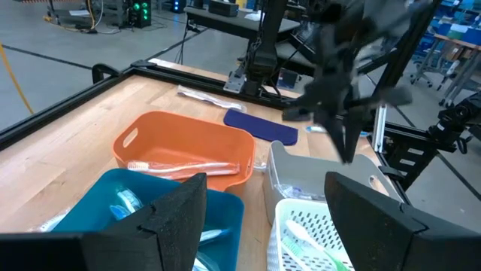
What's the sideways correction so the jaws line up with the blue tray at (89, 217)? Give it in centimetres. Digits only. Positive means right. -19.1
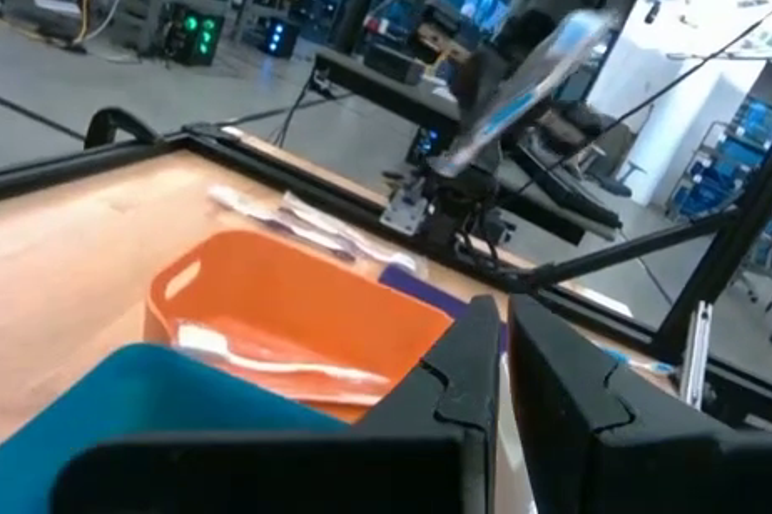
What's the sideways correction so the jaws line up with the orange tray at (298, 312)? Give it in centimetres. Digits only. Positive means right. -12.9
